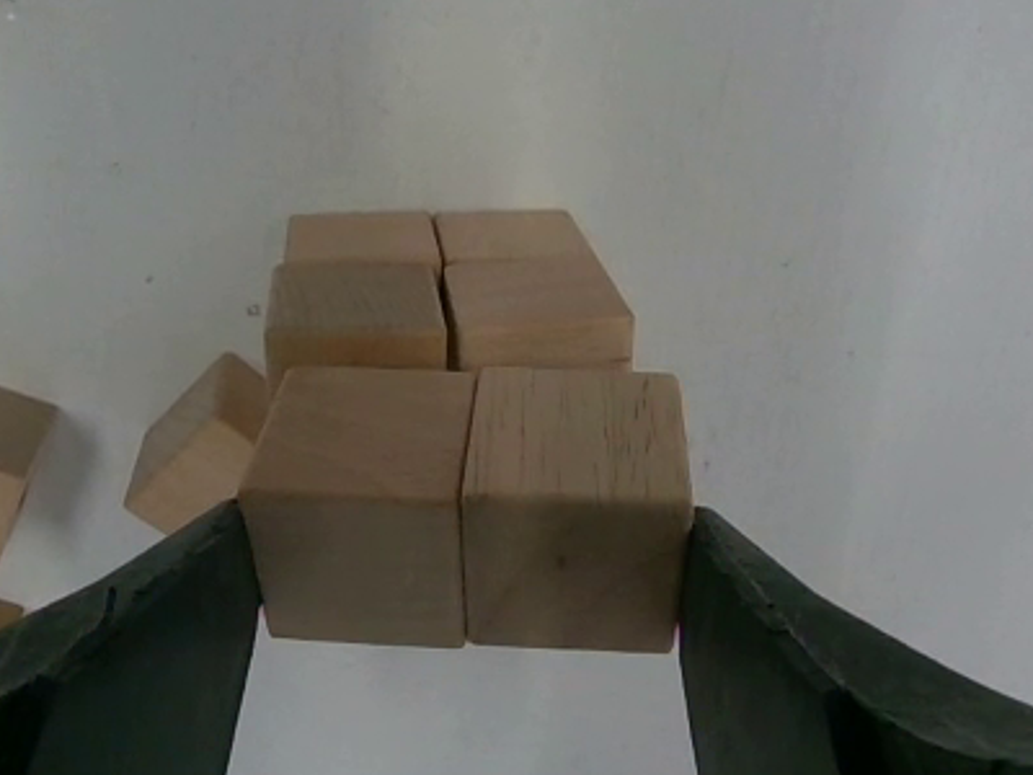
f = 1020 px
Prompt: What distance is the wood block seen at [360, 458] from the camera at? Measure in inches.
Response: about 5.4 inches

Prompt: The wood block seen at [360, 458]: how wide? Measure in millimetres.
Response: about 29 millimetres

